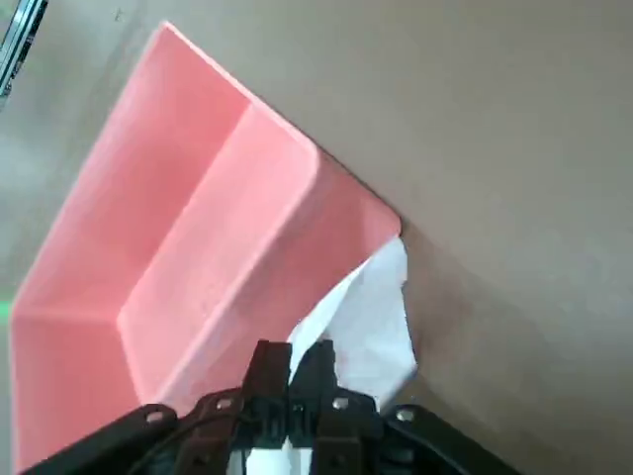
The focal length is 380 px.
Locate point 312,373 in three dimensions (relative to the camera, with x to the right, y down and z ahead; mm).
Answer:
(-2, 43, 125)

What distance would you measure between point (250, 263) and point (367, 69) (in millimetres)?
199

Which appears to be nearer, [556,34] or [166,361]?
[556,34]

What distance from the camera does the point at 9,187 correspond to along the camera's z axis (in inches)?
37.52

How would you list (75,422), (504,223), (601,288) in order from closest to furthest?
(601,288) < (504,223) < (75,422)

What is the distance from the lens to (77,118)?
2.389 ft

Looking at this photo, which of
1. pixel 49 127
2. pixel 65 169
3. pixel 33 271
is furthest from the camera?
pixel 49 127

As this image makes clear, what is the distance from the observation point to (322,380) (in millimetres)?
121

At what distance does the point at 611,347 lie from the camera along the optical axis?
166mm

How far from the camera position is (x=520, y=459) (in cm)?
17.7

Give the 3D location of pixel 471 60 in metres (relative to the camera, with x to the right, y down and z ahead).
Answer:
(0.096, -0.114, 0.239)

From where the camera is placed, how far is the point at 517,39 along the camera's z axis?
0.22 meters

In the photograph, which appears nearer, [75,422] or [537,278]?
[537,278]

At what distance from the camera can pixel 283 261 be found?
181 mm

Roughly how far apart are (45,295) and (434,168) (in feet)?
1.27

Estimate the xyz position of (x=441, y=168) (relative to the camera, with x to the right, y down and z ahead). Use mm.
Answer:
(75, -45, 235)

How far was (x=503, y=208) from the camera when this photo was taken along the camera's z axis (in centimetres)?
20.7

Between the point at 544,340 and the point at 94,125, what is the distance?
732mm

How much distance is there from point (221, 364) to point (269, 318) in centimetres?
3.6

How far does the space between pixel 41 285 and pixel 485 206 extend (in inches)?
15.88

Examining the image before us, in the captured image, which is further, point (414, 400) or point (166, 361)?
point (166, 361)

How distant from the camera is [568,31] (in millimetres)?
207

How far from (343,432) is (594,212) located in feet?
0.54
